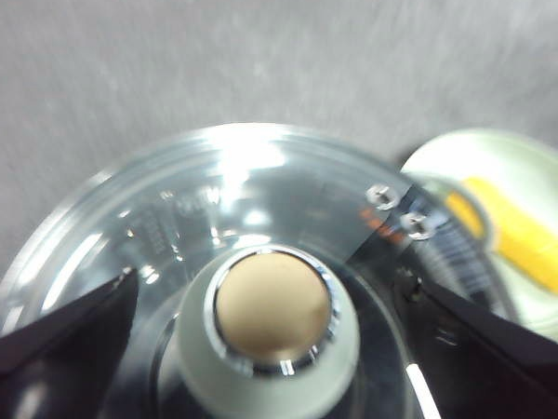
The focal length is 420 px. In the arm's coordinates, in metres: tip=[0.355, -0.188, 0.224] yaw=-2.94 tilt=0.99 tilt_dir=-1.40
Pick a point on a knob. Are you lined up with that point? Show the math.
Knob: pixel (272, 309)
Spot straight below the gripper: (265, 296)
Error right in the image ≈ 0.003 m
Error up in the image ≈ -0.005 m
Image right, in the arm's axes = (cos(yaw), sin(yaw)) = (cos(-2.94), sin(-2.94)) = (-0.980, -0.200)
Image up, in the arm's axes = (-sin(yaw), cos(yaw)) = (0.200, -0.980)
Move = error right × image right + error up × image up = 0.003 × (-0.980, -0.200) + (-0.005) × (0.200, -0.980) = (-0.004, 0.004) m
Target = tip + move = (0.355, -0.188) + (-0.004, 0.004) = (0.351, -0.184) m
Length of the move = √((-0.004)² + 0.004²) = 0.006 m
Lined up (within 0.02 m)? 0.006 < 0.02, so yes
